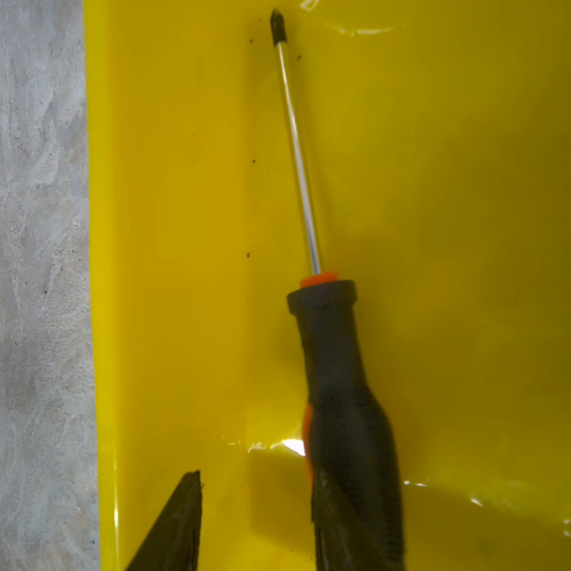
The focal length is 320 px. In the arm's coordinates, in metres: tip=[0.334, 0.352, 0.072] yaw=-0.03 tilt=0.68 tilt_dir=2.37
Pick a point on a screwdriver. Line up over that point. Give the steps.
Screwdriver: at (350, 448)
Where the gripper would land: (314, 424)
Offset right in the picture: about 0.024 m
Offset up in the picture: about 0.009 m (measured in the arm's xy plane; from this camera angle, the point appears below the landing spot)
Picture right, in the arm's axes = (cos(yaw), sin(yaw)) = (cos(-0.03), sin(-0.03)) = (1.000, -0.030)
Picture up, in the arm's axes = (-sin(yaw), cos(yaw)) = (0.030, 1.000)
Move = offset right * picture right + offset up * picture up = 0.024 * (1.000, -0.030) + 0.009 * (0.030, 1.000) = (0.024, 0.008) m
Target = tip + move = (0.334, 0.352) + (0.024, 0.008) = (0.358, 0.360) m
Distance to move = sqrt(0.024^2 + 0.008^2) = 0.025 m
Lined up before moving (within 0.02 m)? 0.025 >= 0.02, so no
